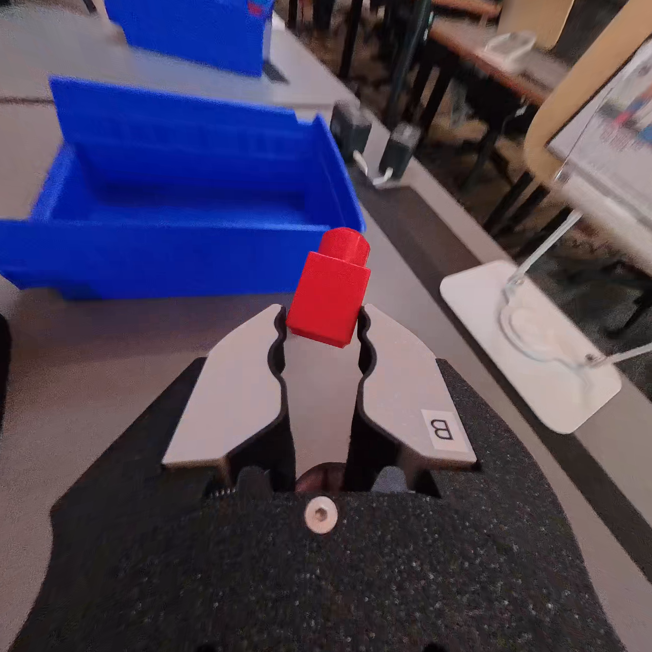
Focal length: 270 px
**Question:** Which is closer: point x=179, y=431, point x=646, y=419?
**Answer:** Point x=179, y=431

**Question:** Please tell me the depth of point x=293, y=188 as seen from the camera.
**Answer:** ~41.3 cm

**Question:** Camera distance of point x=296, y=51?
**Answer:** ~73.3 cm

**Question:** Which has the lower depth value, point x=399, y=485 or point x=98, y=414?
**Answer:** Point x=399, y=485

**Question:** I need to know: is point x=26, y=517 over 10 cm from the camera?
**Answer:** Yes

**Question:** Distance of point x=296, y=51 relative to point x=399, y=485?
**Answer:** ~102.9 cm

